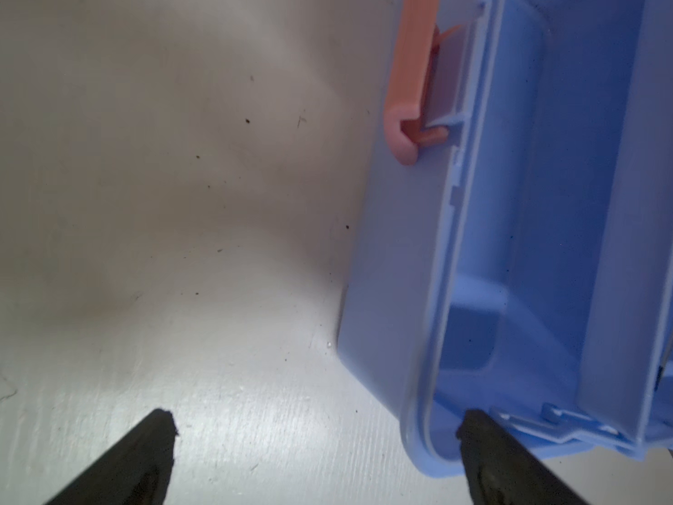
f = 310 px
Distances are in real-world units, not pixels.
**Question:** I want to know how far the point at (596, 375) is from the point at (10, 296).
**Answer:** 244 mm.

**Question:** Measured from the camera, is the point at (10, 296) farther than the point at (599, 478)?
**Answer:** No.

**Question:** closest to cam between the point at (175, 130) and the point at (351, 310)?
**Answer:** The point at (175, 130).

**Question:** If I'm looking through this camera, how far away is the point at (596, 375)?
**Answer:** 146 mm.

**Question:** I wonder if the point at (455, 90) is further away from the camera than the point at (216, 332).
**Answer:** No.

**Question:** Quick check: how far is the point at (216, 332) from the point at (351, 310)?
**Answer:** 68 mm.

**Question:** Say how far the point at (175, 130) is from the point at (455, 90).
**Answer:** 111 mm.

